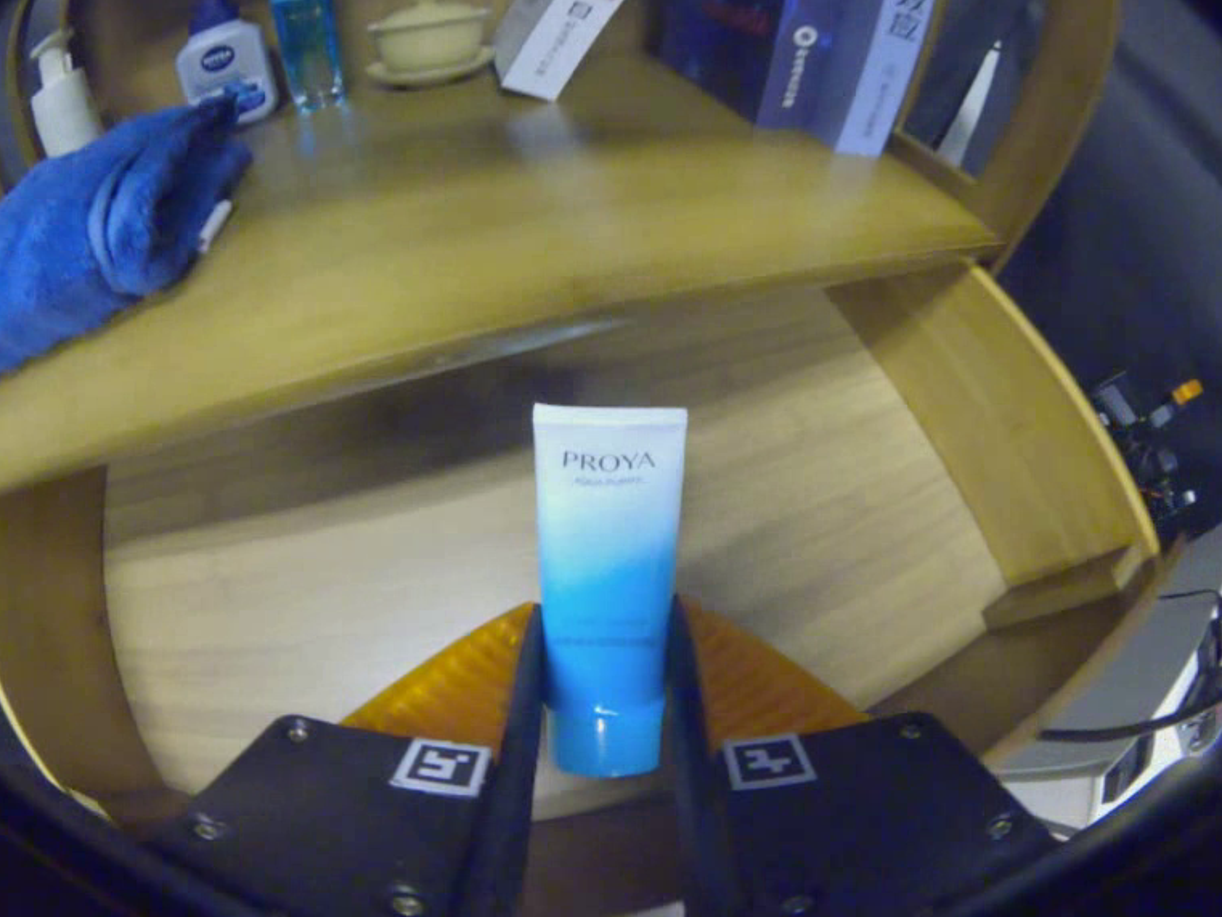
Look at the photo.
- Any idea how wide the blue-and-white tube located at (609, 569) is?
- Roughly 33 millimeters.
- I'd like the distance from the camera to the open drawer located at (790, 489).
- I'd say 242 millimeters.
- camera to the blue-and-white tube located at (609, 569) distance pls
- Roughly 122 millimeters from the viewpoint.
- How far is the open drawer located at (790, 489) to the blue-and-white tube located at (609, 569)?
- About 149 millimeters, straight-line.
